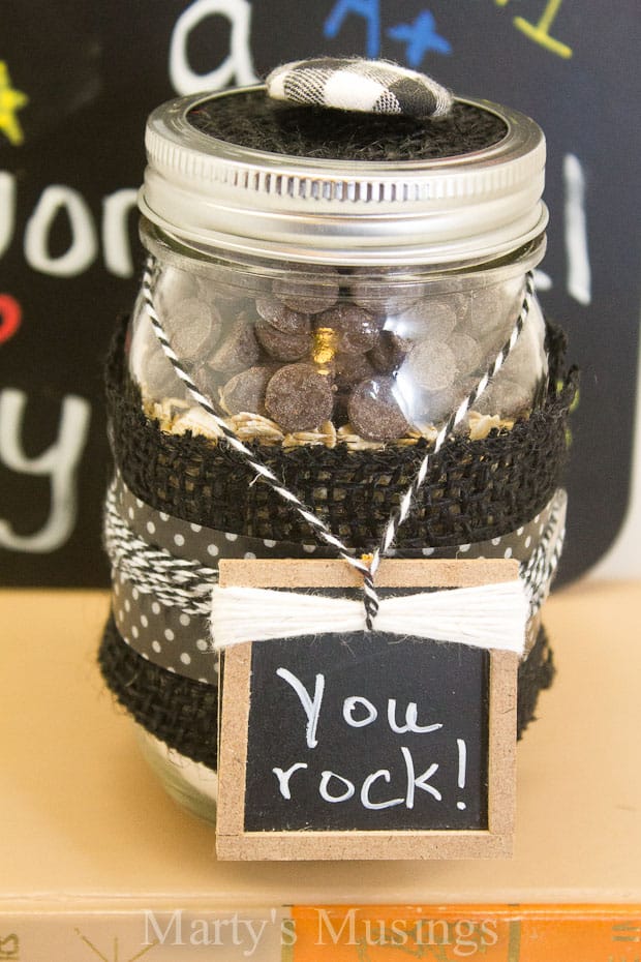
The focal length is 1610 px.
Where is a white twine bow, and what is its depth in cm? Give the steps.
Position in the image: (394, 615)
Opposite edges: (211, 615), (527, 615)
Span in the image = 527 - 211 = 316 px
Physical span ≈ 5.5 cm
Depth = focal length × physical span / span in the image = 1610 × 5.5 / 316 = 28.0 cm
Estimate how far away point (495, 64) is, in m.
0.361
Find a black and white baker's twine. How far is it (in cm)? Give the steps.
Position in the image: (201, 577)
Opposite edges: (114, 565), (557, 559)
Span in the image = √((557 - 114)² + (565 - 559)²) = 443 px
Physical span ≈ 8.4 cm
Depth = focal length × physical span / span in the image = 1610 × 8.4 / 443 = 30.5 cm
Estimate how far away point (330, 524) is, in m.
0.284
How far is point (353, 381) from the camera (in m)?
0.282
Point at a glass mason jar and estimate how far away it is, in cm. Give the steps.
Position in the image: (336, 278)
Opposite edges: (150, 739), (517, 113)
Span in the image = √((517 - 150)² + (739 - 113)²) = 726 px
Physical span ≈ 12.8 cm
Depth = focal length × physical span / span in the image = 1610 × 12.8 / 726 = 28.4 cm
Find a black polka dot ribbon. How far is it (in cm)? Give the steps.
Position in the image: (192, 555)
Opposite edges: (115, 583), (561, 543)
Span in the image = √((561 - 115)² + (583 - 543)²) = 448 px
Physical span ≈ 8.5 cm
Depth = focal length × physical span / span in the image = 1610 × 8.5 / 448 = 30.5 cm
